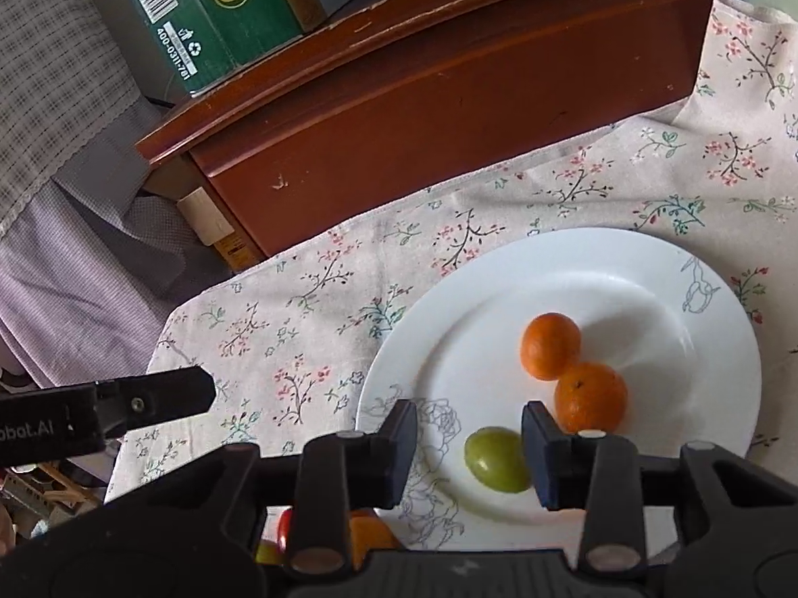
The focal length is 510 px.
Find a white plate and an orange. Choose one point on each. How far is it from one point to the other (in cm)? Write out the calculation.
White plate: pixel (653, 313), depth ≈ 24.8 cm
Orange: pixel (551, 338), depth ≈ 23.6 cm
Offset across the image ≈ 5.7 cm
Depth offset = 24.8 - 23.6 = 1.2 cm
Straight-line distance = √(offset across the image² + depth offset²) = √(5.7² + 1.2²) = 5.8 cm
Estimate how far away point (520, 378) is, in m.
0.256
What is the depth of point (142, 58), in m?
0.620
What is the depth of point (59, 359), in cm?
52.3
